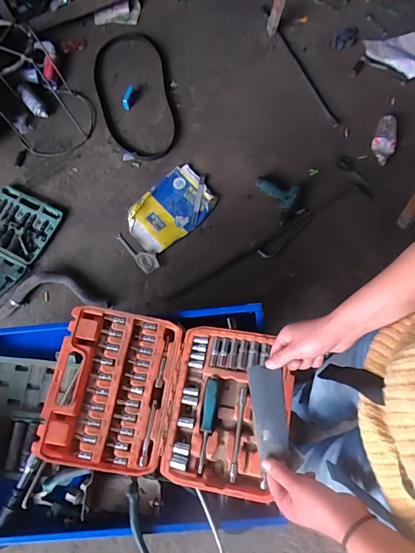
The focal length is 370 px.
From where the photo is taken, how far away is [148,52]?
56.75 inches

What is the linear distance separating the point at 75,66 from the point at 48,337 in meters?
1.22

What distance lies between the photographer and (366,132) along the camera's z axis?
158.4 cm

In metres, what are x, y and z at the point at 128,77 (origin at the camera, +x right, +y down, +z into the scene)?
(-0.306, -0.770, 1.444)

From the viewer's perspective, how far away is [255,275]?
140.3cm

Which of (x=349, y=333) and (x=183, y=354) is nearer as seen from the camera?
(x=349, y=333)

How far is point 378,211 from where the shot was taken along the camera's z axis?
1.52m

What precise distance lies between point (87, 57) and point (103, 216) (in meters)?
0.65

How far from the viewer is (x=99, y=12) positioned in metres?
1.45

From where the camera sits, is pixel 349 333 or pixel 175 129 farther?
pixel 175 129

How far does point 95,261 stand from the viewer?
140.5 centimetres

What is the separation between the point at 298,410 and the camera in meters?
1.16

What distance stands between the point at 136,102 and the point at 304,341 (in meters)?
1.29

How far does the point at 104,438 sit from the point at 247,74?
4.847ft

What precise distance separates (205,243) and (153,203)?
247 mm

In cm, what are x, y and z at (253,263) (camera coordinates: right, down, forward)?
(17.5, -4.9, 141.7)

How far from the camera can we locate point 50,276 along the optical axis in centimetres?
133.6

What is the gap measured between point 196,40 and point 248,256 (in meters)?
0.90

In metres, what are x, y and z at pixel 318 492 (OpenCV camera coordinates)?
(0.130, 0.252, 0.436)

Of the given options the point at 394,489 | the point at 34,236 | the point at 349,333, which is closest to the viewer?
the point at 394,489

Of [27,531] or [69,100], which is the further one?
[69,100]

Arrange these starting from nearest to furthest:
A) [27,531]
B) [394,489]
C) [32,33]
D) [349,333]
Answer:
[394,489] < [349,333] < [27,531] < [32,33]

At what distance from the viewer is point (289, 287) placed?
55.17 inches
